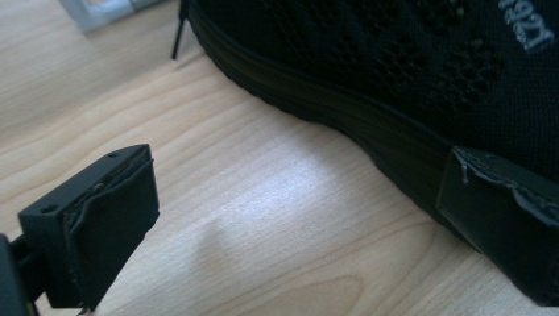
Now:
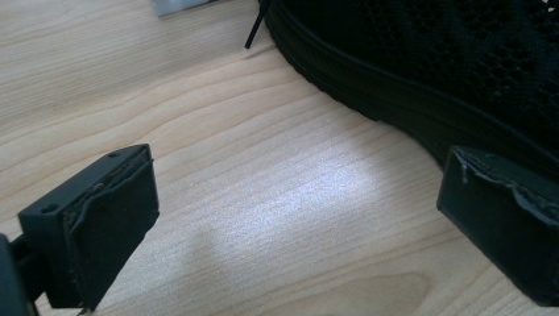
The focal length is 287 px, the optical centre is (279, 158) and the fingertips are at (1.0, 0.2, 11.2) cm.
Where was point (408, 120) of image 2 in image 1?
[335, 118]
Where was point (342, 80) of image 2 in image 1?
[267, 84]
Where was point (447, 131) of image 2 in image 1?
[367, 127]
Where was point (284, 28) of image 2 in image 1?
[206, 35]
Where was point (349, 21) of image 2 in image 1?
[259, 24]
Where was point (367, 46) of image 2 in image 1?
[280, 49]
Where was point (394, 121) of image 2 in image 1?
[325, 120]
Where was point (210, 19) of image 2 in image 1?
[138, 30]
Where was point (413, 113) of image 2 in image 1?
[336, 112]
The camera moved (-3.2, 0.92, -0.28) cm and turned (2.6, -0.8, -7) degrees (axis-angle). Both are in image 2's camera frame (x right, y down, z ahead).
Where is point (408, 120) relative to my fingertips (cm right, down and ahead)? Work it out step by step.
Match in image 1: (335, 118)
Lens distortion: small
Without the rotation = (335, 118) rotated by (-2.6, 0.8, 7) degrees = (343, 138)
Shift in x = 343 - 408 = -65 px
Pixels from centre = 343 - 279 = 64 px
Depth = (focal length · move right - pixels from centre · move ahead) / shift = (287 · (-3.2) - 64 · (-0.28)) / (-65) = (-918.4 - (-17.92)) / (-65) = -900.48 / (-65) = 13.9 cm
Right of the camera = (x - centre x) · depth / focal length = (408 - 279) · 13.9 / 287 = 6.2 cm
Down from the camera = (y - centre y) · depth / focal length = (120 - 158) · 13.9 / 287 = -1.8 cm
From the fingertips = (right, down, depth) - fingertips = (6.2, -1.8, 13.9) - (1.0, 0.2, 11.2) = (5.2, -2.0, 2.7) cm
Between the fingers? no
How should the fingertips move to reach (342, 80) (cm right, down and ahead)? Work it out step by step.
Match in image 1: (267, 84)
Lens distortion: small
Without the rotation = (267, 84) rotated by (-2.6, 0.8, 7) degrees = (279, 97)
Shift in x = 279 - 342 = -63 px
Pixels from centre = 279 - 279 = 0 px
Depth = (focal length · move right - pixels from centre · move ahead) / shift = (287 · (-3.2) - 0 · (-0.28)) / (-63) = (-918.4 - 0) / (-63) = -918.4 / (-63) = 14.6 cm
Right of the camera = (x - centre x) · depth / focal length = (342 - 279) · 14.6 / 287 = 3.2 cm
Down from the camera = (y - centre y) · depth / focal length = (80 - 158) · 14.6 / 287 = -4.0 cm
From the fingertips = (right, down, depth) - fingertips = (3.2, -4.0, 14.6) - (1.0, 0.2, 11.2) = (2.2, -4.2, 3.4) cm
Between the fingers? no
